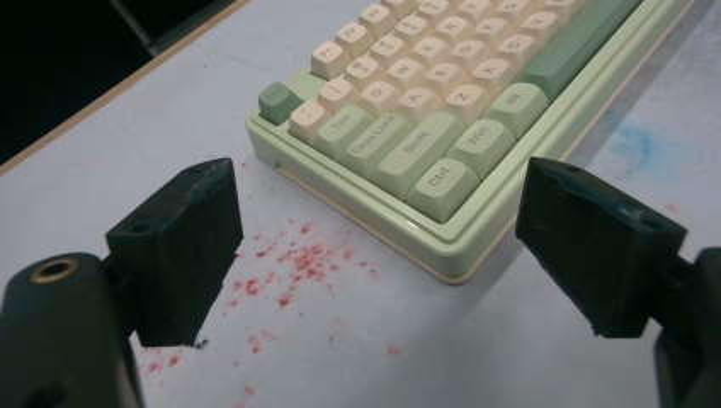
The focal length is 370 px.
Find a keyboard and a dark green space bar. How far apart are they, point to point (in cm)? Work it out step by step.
Keyboard: at (449, 89), depth ≈ 16.3 cm
Dark green space bar: at (579, 39), depth ≈ 15.5 cm
Difference across the image ≈ 5.7 cm
Depth difference = 16.3 - 15.5 = 0.8 cm
Total distance = √(difference across the image² + depth difference²) = √(5.7² + 0.8²) = 5.8 cm
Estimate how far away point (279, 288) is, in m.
0.16
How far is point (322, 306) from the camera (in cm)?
14.9
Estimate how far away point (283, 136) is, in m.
0.18
